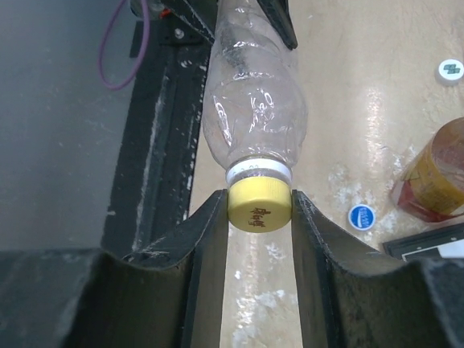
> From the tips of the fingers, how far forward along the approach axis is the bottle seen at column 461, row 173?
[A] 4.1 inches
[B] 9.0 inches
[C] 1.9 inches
[C]
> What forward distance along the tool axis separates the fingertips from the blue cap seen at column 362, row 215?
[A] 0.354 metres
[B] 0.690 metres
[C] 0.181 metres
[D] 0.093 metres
[D]
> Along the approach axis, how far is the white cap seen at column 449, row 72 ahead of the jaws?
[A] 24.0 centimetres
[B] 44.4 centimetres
[A]
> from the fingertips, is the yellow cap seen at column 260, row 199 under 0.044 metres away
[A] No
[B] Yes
[B]
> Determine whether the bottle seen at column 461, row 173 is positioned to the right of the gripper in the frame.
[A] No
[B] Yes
[B]
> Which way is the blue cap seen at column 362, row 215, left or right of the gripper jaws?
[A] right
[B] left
[A]
